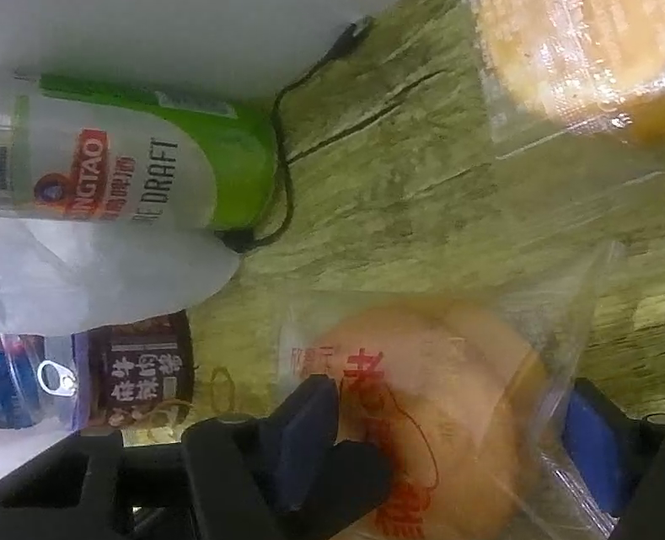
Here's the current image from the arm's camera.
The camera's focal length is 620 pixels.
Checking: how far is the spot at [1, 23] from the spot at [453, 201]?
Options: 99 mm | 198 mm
198 mm
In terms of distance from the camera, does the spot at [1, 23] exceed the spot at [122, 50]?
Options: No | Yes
No
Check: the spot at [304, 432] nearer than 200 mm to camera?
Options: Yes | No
Yes
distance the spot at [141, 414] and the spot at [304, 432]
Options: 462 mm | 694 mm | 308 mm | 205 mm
308 mm
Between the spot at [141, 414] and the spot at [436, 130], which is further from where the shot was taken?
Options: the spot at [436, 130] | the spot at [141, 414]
the spot at [141, 414]
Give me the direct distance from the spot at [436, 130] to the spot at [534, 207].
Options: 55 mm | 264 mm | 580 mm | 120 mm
55 mm
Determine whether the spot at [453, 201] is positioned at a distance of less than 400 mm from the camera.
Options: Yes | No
Yes
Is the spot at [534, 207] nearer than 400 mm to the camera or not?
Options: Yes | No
Yes
